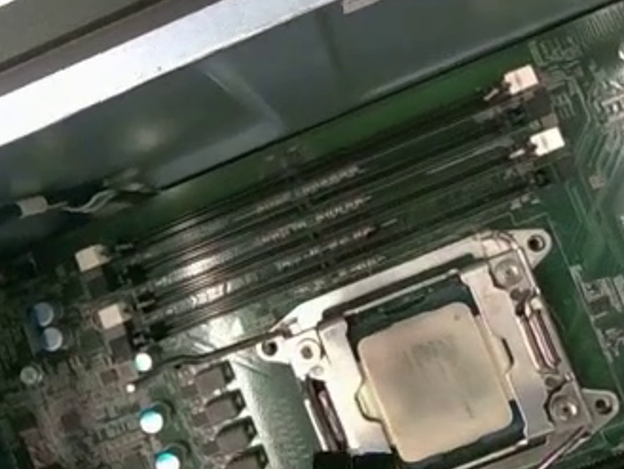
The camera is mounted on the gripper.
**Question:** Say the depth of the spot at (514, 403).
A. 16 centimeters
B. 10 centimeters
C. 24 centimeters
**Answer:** C.

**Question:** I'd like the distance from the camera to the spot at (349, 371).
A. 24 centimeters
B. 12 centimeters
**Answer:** A.

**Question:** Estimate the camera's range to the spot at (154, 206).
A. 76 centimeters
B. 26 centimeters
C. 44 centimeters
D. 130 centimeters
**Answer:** B.

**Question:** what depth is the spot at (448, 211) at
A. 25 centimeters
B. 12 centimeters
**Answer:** A.

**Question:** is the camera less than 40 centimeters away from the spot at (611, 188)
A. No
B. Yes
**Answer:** B.

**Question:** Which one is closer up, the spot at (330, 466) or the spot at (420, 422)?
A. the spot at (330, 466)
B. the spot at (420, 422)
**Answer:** A.

